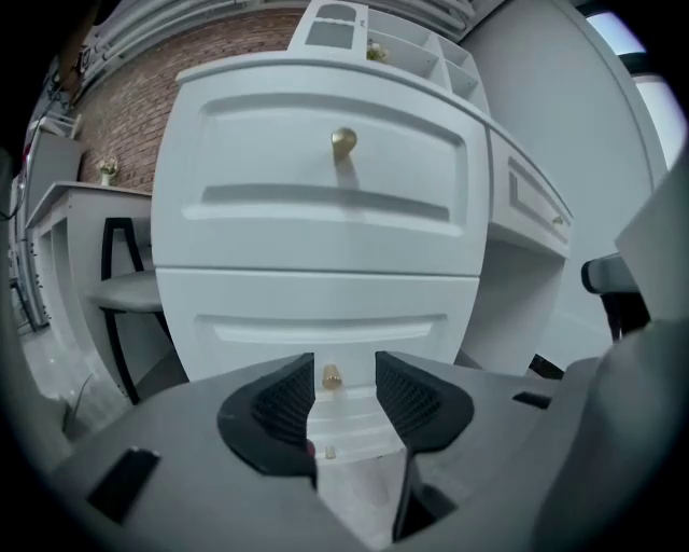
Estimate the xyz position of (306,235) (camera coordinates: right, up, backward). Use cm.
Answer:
(-3.5, 3.4, -13.6)

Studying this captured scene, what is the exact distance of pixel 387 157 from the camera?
13.2 cm

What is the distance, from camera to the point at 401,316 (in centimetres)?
17.4

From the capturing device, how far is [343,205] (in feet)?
0.457

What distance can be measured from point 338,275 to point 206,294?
0.133m

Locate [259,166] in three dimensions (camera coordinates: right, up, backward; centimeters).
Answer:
(-7.4, 9.3, -11.5)

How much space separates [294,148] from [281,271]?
0.110m

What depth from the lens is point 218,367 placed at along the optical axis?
6.12 inches

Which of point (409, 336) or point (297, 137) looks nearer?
point (297, 137)

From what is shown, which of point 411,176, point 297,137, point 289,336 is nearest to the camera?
point 297,137

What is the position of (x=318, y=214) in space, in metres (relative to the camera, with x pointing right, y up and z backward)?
(-0.024, 0.053, -0.135)

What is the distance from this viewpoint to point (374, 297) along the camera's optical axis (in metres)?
0.161

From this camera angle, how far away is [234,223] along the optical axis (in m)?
0.122

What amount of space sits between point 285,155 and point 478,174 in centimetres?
22.1

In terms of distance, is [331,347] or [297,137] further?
[331,347]

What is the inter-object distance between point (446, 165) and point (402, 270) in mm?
129

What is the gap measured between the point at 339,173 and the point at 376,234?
64 mm

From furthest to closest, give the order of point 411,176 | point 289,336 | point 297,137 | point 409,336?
point 409,336
point 289,336
point 411,176
point 297,137

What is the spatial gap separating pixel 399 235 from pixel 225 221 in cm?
16.1

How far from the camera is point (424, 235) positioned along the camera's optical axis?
6.13 inches

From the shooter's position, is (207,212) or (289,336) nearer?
(207,212)

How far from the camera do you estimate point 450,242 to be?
16.3 cm

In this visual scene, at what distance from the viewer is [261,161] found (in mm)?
114
